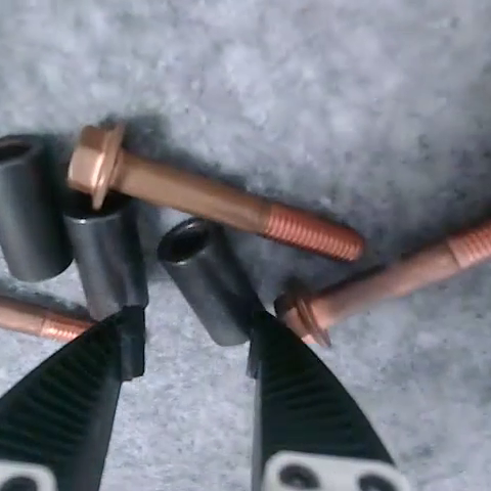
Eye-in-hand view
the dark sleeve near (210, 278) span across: 1.7 centimeters
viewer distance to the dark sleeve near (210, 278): 11.7 centimeters
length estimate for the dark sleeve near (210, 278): 3.6 centimeters
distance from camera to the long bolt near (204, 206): 11.1 centimeters
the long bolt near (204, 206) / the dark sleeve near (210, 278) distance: 1.9 centimeters
